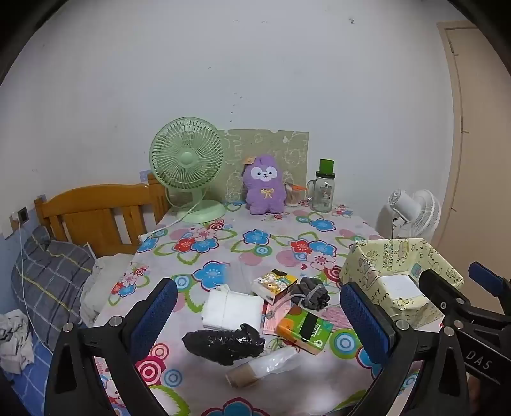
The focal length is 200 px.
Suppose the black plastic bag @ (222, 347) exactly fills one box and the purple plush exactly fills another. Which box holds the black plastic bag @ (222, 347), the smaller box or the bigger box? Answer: the smaller box
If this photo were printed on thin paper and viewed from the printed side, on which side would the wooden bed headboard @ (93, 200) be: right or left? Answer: left
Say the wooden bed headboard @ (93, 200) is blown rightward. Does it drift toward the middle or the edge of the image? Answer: the middle
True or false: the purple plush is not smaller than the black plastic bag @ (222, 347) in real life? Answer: true
